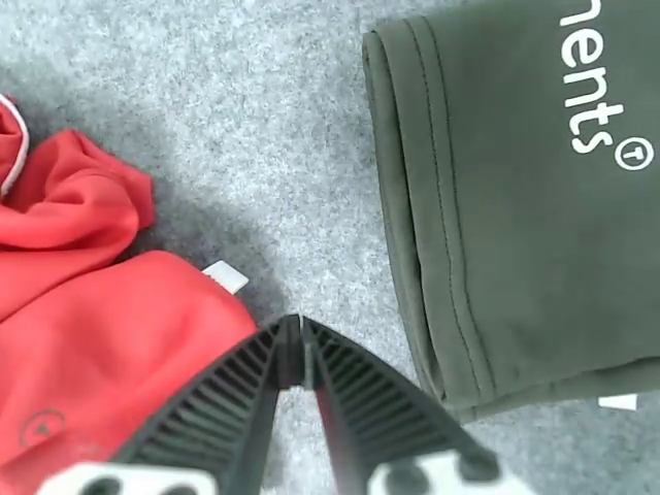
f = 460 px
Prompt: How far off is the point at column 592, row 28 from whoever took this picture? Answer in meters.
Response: Approx. 0.168 meters

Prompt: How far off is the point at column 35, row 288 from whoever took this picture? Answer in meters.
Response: Approx. 0.145 meters

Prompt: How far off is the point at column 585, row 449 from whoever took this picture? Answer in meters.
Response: Approx. 0.200 meters

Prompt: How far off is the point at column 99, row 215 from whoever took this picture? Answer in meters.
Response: Approx. 0.157 meters

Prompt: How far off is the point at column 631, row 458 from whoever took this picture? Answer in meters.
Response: Approx. 0.199 meters

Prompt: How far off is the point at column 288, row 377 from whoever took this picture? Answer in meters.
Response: Approx. 0.121 meters

